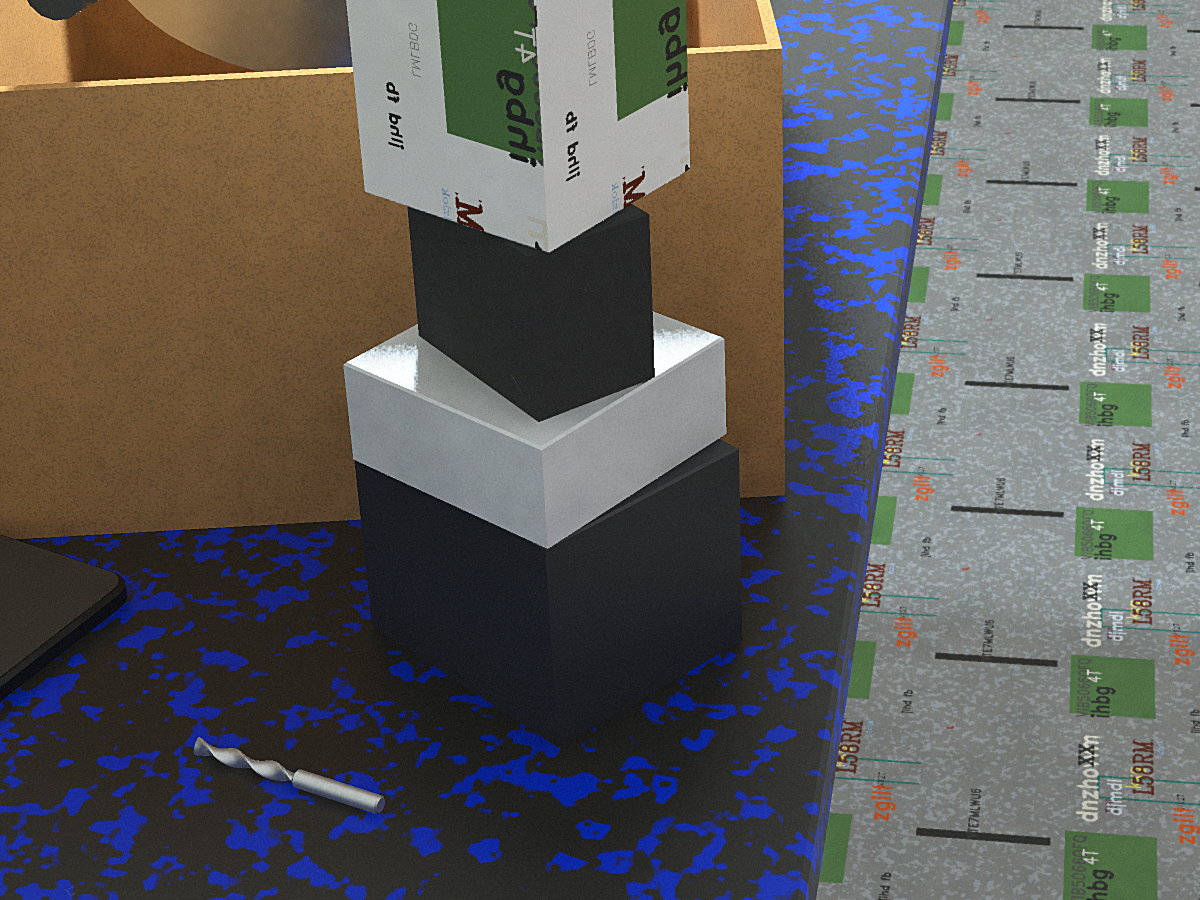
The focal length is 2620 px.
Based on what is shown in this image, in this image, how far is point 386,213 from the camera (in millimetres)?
867

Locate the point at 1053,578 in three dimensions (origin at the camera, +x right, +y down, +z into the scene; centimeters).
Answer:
(40.5, 11.5, 233.9)

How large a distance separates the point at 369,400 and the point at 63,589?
152mm

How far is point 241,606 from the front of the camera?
885mm

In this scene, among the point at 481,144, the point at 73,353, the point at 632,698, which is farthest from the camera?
the point at 73,353

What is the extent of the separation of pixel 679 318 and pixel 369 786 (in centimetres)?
20.0

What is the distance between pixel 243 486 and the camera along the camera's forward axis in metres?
0.920

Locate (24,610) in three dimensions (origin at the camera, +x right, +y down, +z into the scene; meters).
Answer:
(-0.192, 0.054, 0.874)

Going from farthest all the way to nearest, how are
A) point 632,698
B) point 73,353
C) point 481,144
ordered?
point 73,353 > point 632,698 > point 481,144

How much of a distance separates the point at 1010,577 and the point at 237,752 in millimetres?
1609

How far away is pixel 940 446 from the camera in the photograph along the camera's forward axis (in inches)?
99.99

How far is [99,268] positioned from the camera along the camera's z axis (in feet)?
2.865

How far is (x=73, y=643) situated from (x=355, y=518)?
11.4cm

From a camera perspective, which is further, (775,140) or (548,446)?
(775,140)

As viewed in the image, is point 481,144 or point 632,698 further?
point 632,698

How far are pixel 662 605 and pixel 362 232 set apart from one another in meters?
0.164

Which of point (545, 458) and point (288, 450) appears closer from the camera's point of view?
point (545, 458)

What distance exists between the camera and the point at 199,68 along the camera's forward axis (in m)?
1.260

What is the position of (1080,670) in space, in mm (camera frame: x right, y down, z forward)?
(407, 187, 2220)

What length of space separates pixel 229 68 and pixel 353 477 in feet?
1.322

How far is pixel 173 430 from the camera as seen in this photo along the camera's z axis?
2.975ft

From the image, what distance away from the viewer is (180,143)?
85.1 centimetres

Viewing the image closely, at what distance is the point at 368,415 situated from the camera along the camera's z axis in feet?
2.634
